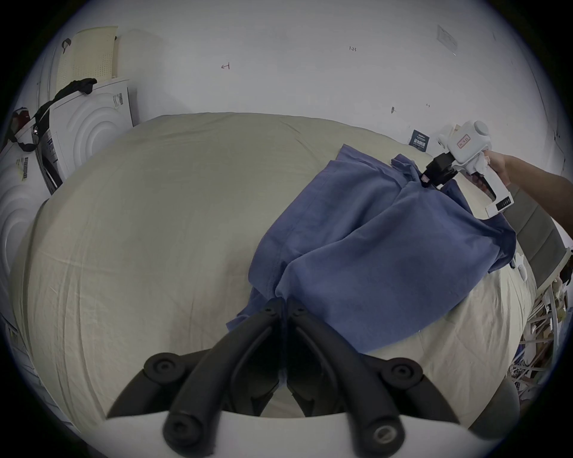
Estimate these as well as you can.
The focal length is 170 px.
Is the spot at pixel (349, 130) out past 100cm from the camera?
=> no
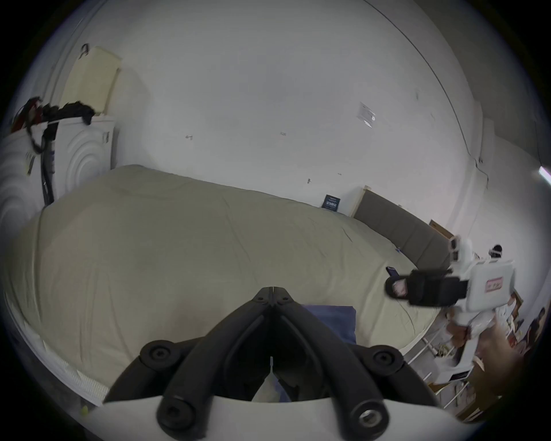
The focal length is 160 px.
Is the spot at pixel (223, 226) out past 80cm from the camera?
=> no
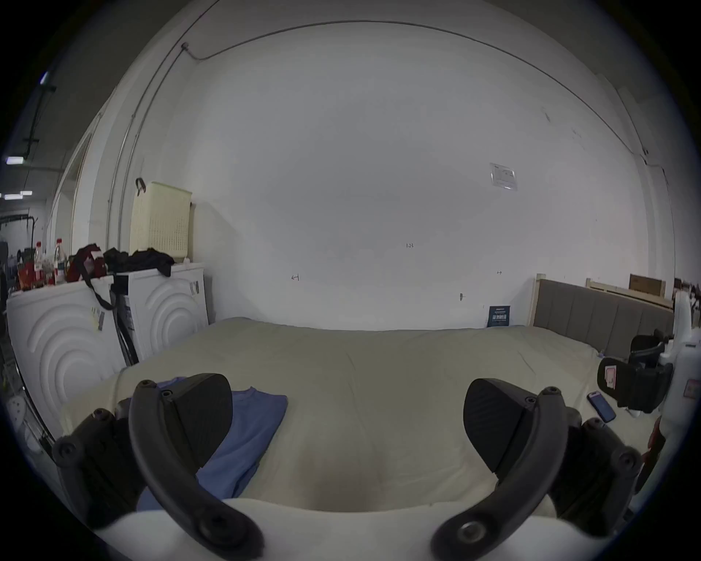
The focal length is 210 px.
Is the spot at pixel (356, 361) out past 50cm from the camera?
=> yes
